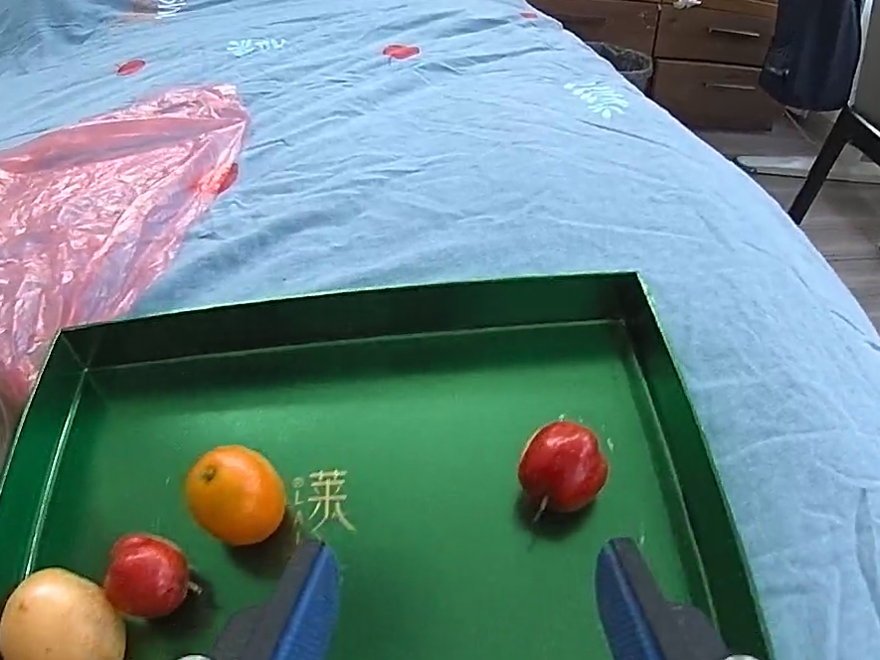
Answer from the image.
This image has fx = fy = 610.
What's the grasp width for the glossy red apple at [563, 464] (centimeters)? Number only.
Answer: 3.4
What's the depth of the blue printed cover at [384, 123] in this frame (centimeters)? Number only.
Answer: 45.6
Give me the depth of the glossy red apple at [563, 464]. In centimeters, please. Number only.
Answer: 22.1
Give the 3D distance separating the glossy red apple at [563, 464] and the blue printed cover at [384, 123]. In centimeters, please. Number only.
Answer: 35.2
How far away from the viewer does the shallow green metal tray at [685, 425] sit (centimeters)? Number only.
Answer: 23.6
